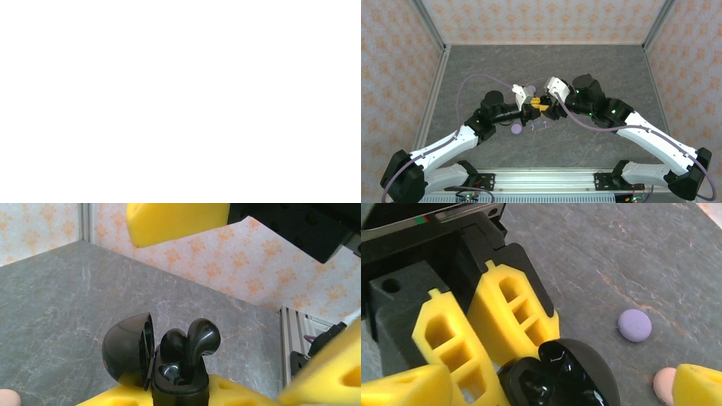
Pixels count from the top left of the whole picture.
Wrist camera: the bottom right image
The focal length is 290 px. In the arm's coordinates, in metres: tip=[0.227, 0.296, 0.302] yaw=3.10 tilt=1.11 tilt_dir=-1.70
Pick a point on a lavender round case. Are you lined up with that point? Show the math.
Lavender round case: pixel (635, 325)
Spot straight below the gripper: (553, 392)
Offset right in the image ~ 0.153 m
Offset up in the image ~ 0.157 m
Image right, in the arm's axes = (cos(yaw), sin(yaw)) = (cos(3.10), sin(3.10)) = (-0.999, 0.042)
Image up, in the arm's axes = (-sin(yaw), cos(yaw)) = (-0.042, -0.999)
Move = offset right * image right + offset up * image up = 0.153 * (-0.999, 0.042) + 0.157 * (-0.042, -0.999) = (-0.159, -0.150) m
Target = tip + move = (0.227, 0.296) + (-0.159, -0.150) = (0.068, 0.146) m
Length of the move = sqrt((-0.159)**2 + (-0.150)**2) = 0.219 m
Lined up (within 0.02 m)? 0.219 >= 0.02, so no
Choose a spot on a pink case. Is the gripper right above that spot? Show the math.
Pink case: pixel (664, 386)
Spot straight below the gripper: (553, 392)
Offset right in the image ~ 0.179 m
Offset up in the image ~ 0.074 m
Image right, in the arm's axes = (cos(yaw), sin(yaw)) = (cos(3.10), sin(3.10)) = (-0.999, 0.042)
Image up, in the arm's axes = (-sin(yaw), cos(yaw)) = (-0.042, -0.999)
Move = offset right * image right + offset up * image up = 0.179 * (-0.999, 0.042) + 0.074 * (-0.042, -0.999) = (-0.182, -0.066) m
Target = tip + move = (0.227, 0.296) + (-0.182, -0.066) = (0.045, 0.230) m
Length of the move = sqrt((-0.182)**2 + (-0.066)**2) = 0.194 m
Lined up (within 0.02 m)? 0.194 >= 0.02, so no
